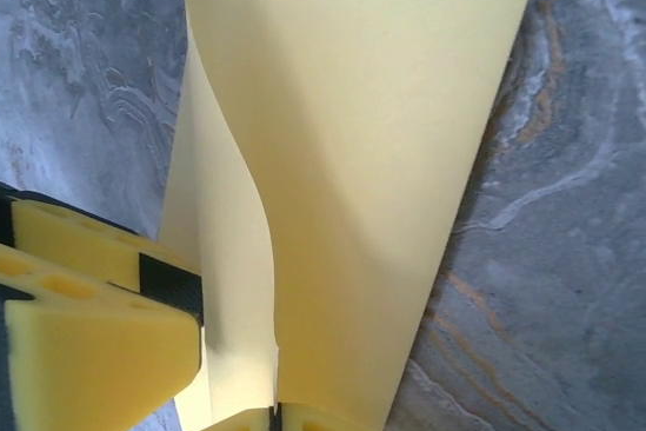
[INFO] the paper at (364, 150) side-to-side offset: 1.8 centimeters to the right
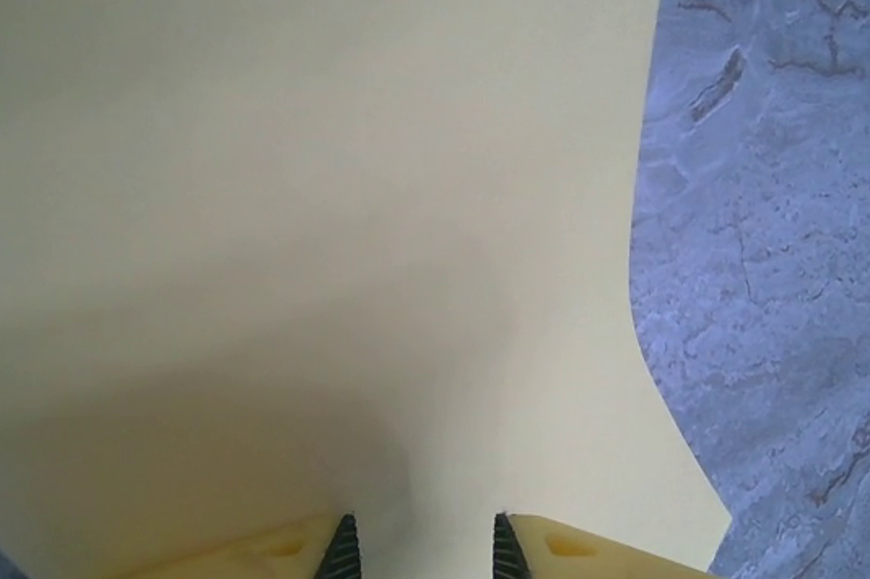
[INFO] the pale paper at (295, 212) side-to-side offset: 1.8 centimeters to the left
